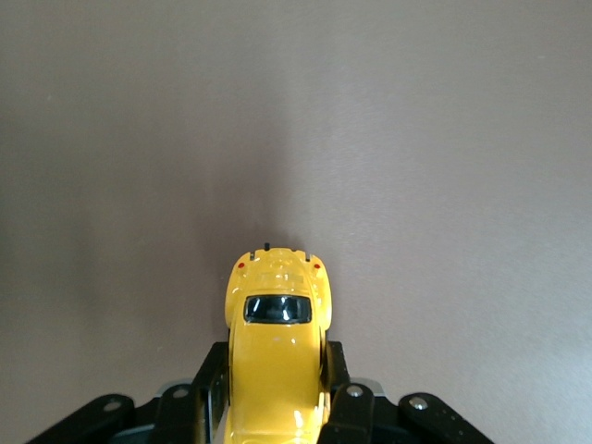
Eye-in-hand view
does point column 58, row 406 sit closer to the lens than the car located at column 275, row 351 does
no
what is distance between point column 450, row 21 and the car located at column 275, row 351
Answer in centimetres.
17.7 centimeters
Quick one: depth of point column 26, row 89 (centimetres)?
17.0 centimeters
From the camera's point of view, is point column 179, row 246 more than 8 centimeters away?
yes
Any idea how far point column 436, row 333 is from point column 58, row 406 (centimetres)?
21.0 centimeters
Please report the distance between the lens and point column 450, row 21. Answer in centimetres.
17.8 centimeters
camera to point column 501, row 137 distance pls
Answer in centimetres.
18.7 centimeters
